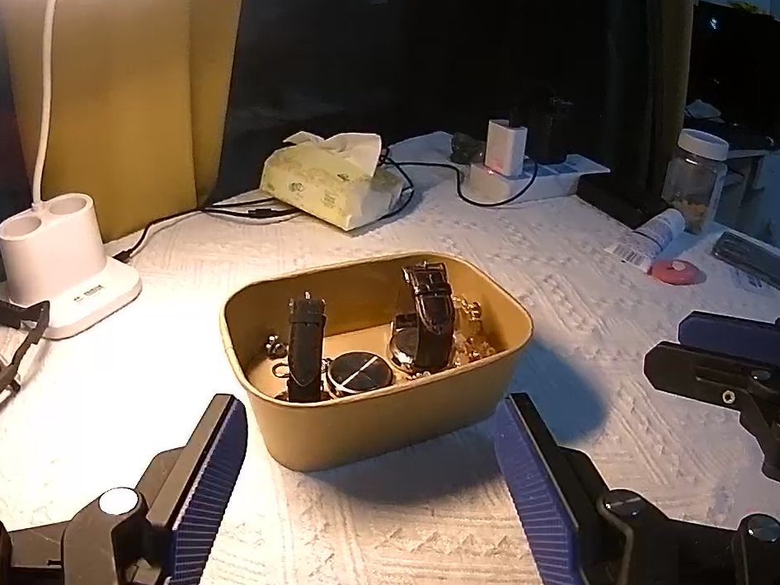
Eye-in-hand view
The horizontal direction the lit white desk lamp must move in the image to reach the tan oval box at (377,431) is right.
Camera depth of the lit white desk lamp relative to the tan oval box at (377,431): farther.
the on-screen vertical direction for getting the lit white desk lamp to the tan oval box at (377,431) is down
